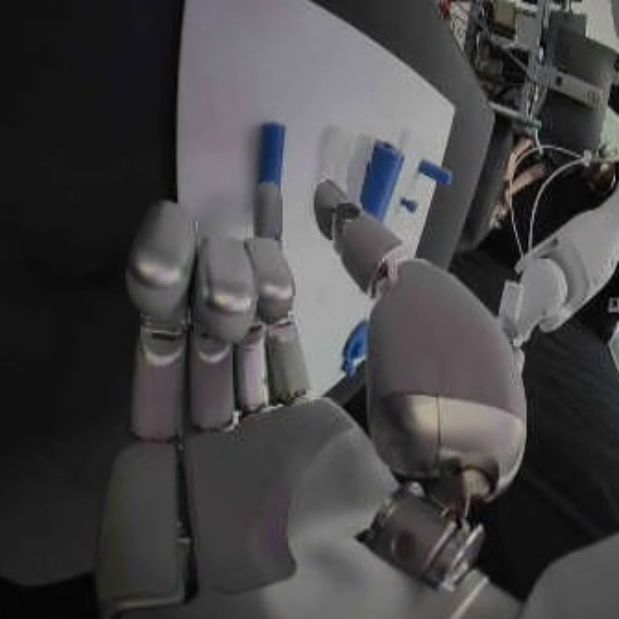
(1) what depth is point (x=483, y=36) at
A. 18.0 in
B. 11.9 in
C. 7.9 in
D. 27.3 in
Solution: D.
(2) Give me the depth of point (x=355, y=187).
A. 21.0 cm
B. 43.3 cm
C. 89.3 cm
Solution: A.
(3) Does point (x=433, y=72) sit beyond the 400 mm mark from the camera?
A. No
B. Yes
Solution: A.
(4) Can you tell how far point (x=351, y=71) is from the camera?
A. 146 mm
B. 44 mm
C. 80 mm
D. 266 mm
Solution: A.
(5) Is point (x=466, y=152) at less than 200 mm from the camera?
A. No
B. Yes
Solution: A.
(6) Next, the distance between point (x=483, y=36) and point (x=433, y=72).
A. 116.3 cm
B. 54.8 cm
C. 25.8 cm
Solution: A.
